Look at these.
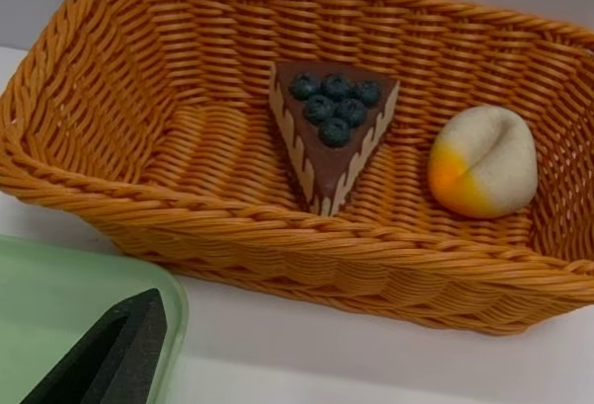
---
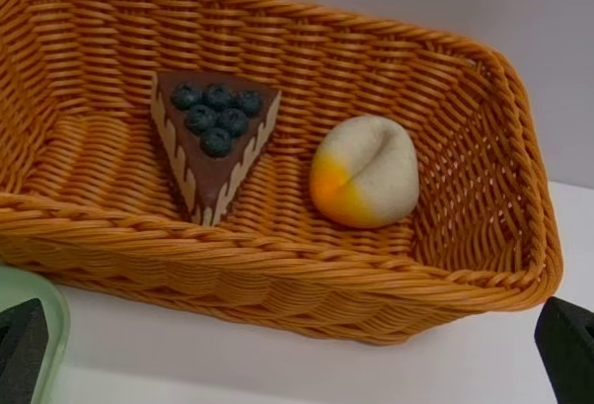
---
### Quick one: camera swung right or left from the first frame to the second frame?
right

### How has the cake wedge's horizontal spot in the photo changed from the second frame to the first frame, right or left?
right

